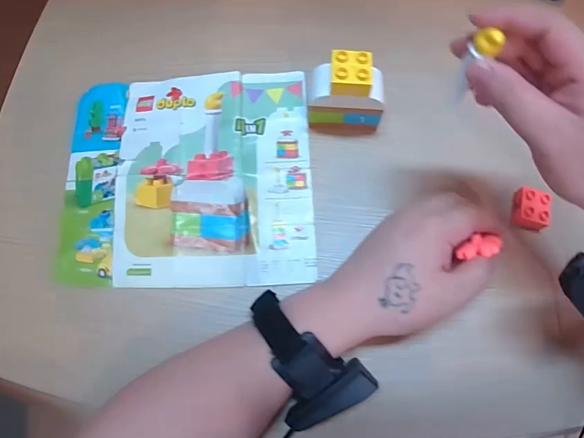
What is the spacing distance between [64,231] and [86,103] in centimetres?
13.2

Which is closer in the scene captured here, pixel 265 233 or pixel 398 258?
pixel 398 258

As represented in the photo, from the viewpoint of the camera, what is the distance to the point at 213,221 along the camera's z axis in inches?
13.99

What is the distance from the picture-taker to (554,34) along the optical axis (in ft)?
0.55

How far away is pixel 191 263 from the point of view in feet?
1.14

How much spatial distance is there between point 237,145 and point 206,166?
33 mm

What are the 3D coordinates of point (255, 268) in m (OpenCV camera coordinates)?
(-0.030, 0.041, 0.345)

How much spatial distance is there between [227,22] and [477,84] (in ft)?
1.00

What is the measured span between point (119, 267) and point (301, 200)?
17.0cm

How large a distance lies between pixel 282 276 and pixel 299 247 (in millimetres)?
28

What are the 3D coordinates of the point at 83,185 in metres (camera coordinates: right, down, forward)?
(-0.201, -0.030, 0.372)

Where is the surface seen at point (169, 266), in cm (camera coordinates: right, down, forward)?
(-10.4, 4.0, 34.7)

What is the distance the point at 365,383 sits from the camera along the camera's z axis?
0.947 feet

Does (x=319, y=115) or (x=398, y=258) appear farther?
(x=319, y=115)

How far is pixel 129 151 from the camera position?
37.4cm

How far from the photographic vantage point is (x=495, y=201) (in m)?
0.35

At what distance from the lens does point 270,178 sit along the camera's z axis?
0.36 meters

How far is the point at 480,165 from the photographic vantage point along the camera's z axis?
0.37 meters

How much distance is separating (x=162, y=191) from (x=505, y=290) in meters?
0.31

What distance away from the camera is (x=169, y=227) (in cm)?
35.7
